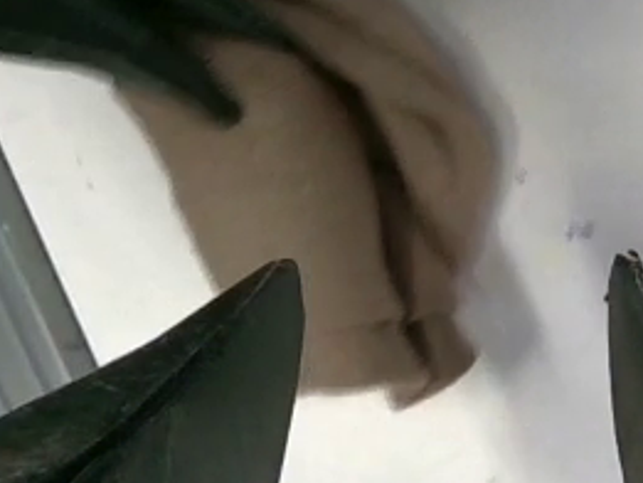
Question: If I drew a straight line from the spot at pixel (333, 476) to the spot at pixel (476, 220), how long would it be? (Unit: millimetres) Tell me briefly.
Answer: Looks like 105 millimetres.

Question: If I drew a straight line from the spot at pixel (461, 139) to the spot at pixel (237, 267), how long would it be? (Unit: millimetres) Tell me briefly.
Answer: Looks like 50 millimetres.

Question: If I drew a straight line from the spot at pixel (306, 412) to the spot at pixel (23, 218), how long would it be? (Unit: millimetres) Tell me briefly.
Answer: Looks like 111 millimetres.

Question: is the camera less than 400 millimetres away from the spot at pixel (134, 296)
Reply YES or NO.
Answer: YES.

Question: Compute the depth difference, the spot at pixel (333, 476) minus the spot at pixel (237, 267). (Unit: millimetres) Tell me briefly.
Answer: Roughly 77 millimetres farther from the camera.

